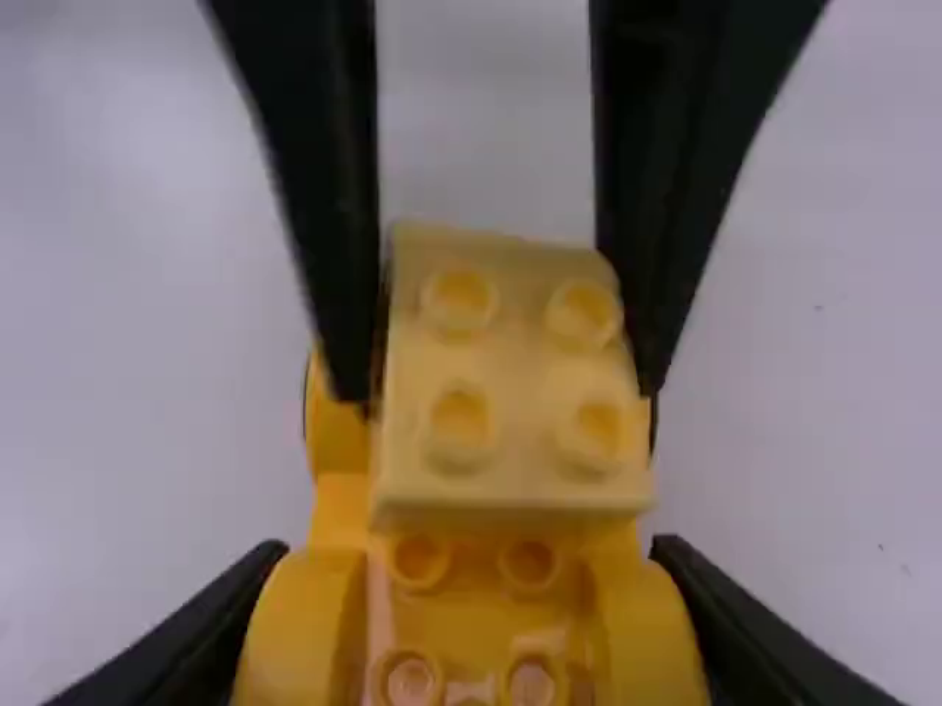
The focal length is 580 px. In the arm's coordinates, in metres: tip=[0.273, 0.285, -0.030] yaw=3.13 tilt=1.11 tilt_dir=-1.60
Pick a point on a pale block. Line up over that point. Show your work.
Pale block: at (510, 374)
Where the gripper would land: (477, 571)
Gap right in the picture ≈ 0.003 m
Gap up in the picture ≈ 0.015 m
Picture right, in the arm's axes = (cos(yaw), sin(yaw)) = (cos(3.13), sin(3.13)) = (-1.000, 0.012)
Picture up, in the arm's axes = (-sin(yaw), cos(yaw)) = (-0.012, -1.000)
Move = gap right × picture right + gap up × picture up = 0.003 × (-1.000, 0.012) + 0.015 × (-0.012, -1.000) = (-0.003, -0.015) m
Target = tip + move = (0.273, 0.285) + (-0.003, -0.015) = (0.270, 0.270) m
Length of the move = √((-0.003)² + (-0.015)²) = 0.015 m
Lined up to begin with (within 0.02 m)? 0.015 < 0.02, so yes
